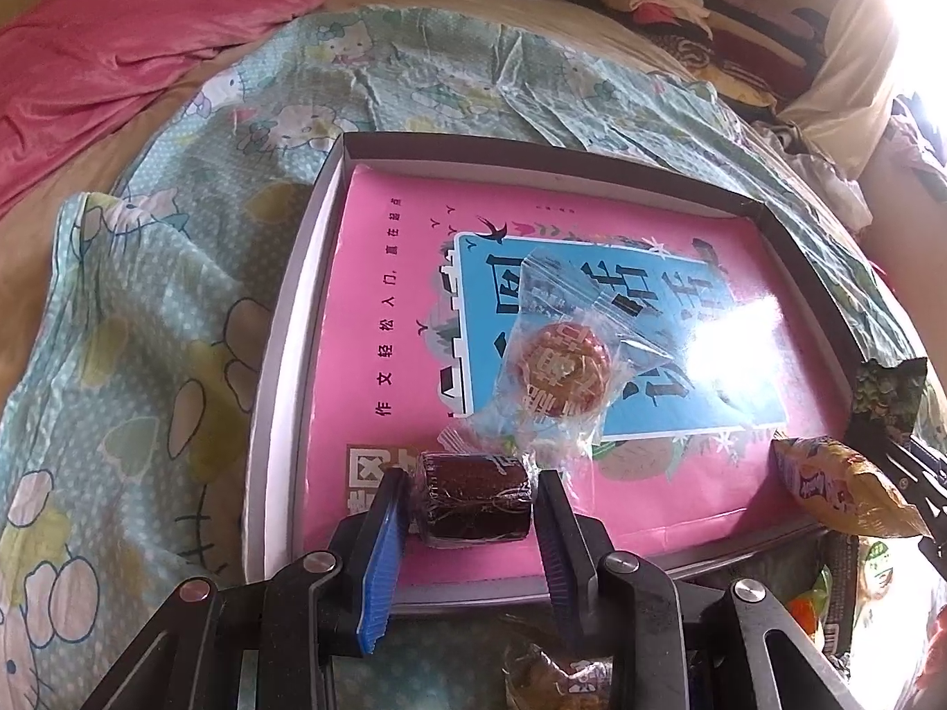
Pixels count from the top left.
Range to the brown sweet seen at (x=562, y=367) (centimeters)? 13.9 cm
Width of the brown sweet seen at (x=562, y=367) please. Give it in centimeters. 3.1 cm
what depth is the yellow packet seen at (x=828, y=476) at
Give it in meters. 0.118 m
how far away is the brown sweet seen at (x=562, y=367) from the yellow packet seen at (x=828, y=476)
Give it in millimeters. 115 mm
